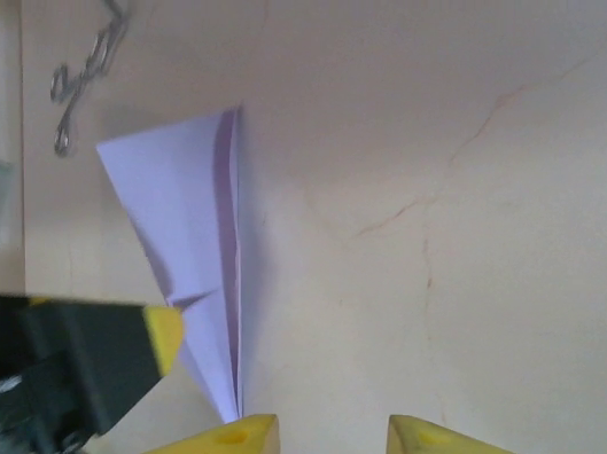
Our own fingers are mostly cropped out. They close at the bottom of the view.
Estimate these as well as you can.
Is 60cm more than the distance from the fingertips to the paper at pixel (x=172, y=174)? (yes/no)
Yes
